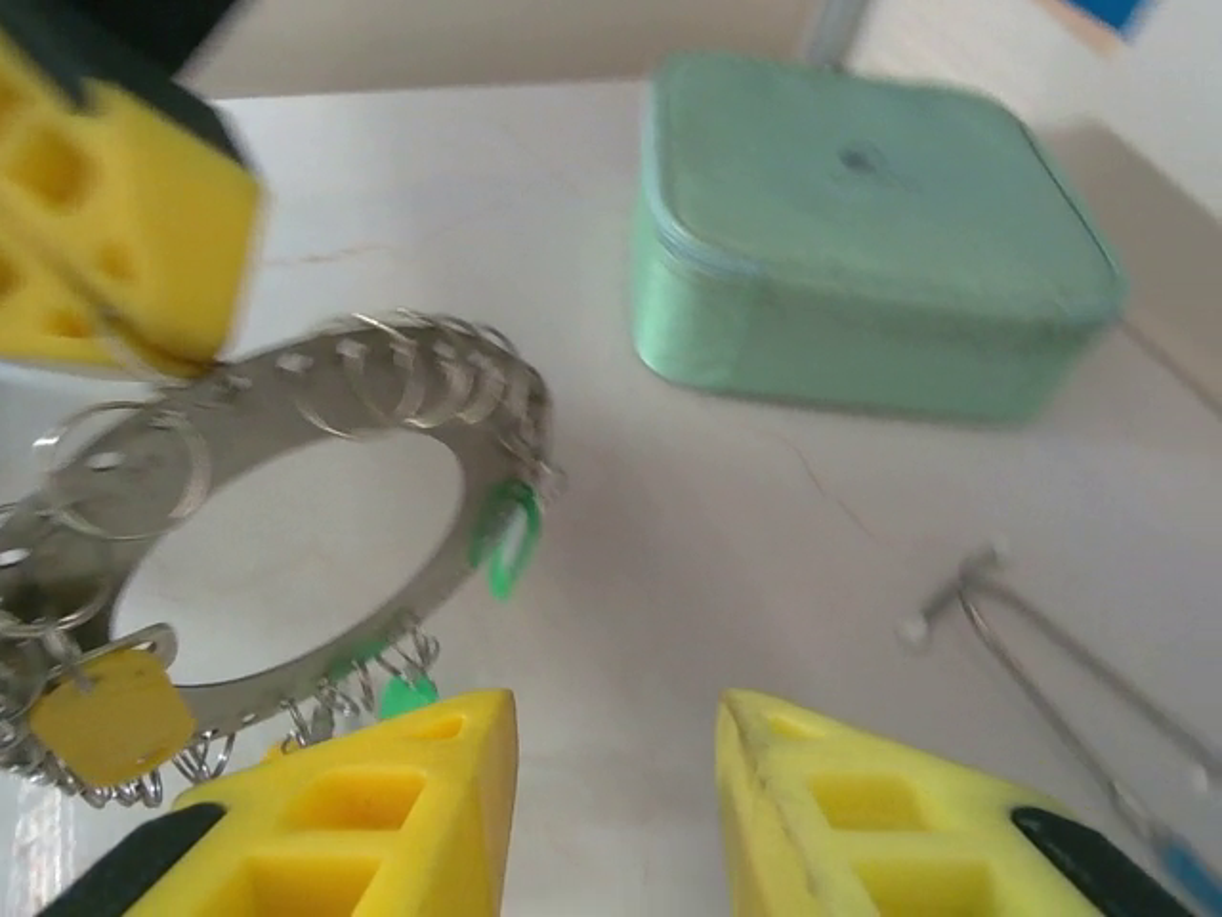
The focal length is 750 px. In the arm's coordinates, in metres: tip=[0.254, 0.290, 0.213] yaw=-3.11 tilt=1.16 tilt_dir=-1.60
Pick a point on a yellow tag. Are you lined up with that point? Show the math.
Yellow tag: pixel (111, 723)
Spot straight below the gripper: below the image
Error right in the image ≈ -0.087 m
Error up in the image ≈ 0.016 m
Image right, in the arm's axes = (cos(yaw), sin(yaw)) = (cos(-3.11), sin(-3.11)) = (-1.000, -0.032)
Image up, in the arm's axes = (-sin(yaw), cos(yaw)) = (0.032, -1.000)
Move = error right × image right + error up × image up = -0.087 × (-1.000, -0.032) + 0.016 × (0.032, -1.000) = (0.088, -0.013) m
Goal = tip + move = (0.254, 0.290) + (0.088, -0.013) = (0.342, 0.277) m
Distance to move = √(0.088² + (-0.013)²) = 0.089 m
Lined up (within 0.02 m)? 0.089 ≥ 0.02, so no
